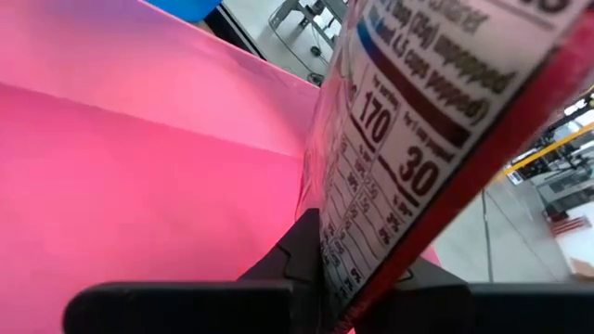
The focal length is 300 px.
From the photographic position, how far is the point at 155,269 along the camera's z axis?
14.3 centimetres

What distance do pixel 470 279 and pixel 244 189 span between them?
2728 mm

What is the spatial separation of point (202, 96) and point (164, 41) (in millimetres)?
40

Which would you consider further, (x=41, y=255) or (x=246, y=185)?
(x=246, y=185)

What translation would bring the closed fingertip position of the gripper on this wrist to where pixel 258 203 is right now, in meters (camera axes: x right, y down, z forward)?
(-0.038, 0.006, 0.097)

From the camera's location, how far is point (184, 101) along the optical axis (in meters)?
0.18

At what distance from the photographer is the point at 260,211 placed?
0.20 meters

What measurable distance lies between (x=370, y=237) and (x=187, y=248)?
126mm

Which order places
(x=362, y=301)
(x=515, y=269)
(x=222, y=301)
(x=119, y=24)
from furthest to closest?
(x=515, y=269), (x=119, y=24), (x=362, y=301), (x=222, y=301)

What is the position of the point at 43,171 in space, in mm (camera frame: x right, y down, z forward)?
(-117, 1, 136)

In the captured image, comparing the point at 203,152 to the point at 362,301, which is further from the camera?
the point at 203,152

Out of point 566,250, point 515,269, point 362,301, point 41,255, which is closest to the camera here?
point 362,301

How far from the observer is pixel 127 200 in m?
0.15

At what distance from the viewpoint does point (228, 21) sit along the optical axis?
29.8 centimetres

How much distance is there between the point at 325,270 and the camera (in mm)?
75

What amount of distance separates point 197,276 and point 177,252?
16 mm

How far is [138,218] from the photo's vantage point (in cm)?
15.1

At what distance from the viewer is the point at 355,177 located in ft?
0.22

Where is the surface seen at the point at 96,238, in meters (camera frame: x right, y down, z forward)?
(-0.092, 0.032, 0.134)

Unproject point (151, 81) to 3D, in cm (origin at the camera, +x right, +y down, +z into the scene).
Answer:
(-8.3, -4.9, 16.8)

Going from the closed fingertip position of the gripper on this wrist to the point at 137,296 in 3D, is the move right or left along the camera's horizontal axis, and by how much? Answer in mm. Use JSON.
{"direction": "left", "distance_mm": 29}

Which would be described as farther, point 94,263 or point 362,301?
point 94,263

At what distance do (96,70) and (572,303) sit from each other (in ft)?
0.63

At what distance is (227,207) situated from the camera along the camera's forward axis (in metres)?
0.19

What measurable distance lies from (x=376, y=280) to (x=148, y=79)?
162 millimetres

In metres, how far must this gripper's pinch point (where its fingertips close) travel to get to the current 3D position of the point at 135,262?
0.10

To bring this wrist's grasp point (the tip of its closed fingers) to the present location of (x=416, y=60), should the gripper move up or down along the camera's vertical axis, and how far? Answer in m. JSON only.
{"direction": "up", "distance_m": 0.037}
